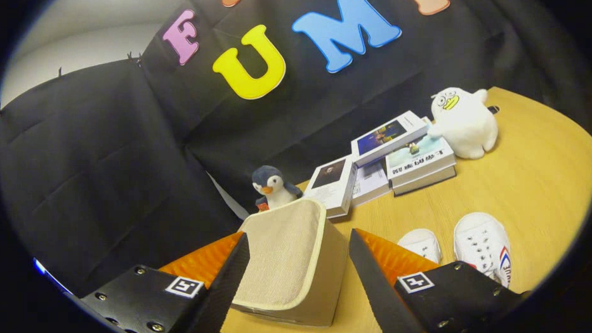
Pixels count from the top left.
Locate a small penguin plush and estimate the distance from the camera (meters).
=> (274,185), 0.667 metres
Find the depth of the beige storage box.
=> 0.277 metres
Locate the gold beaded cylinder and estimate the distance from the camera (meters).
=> I can't tell, because I don't see any gold beaded cylinder.
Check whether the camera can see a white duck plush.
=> yes
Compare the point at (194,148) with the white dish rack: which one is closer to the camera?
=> This photo doesn't show any white dish rack.
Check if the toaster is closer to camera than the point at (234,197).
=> I don't see the toaster anywhere in the frame.
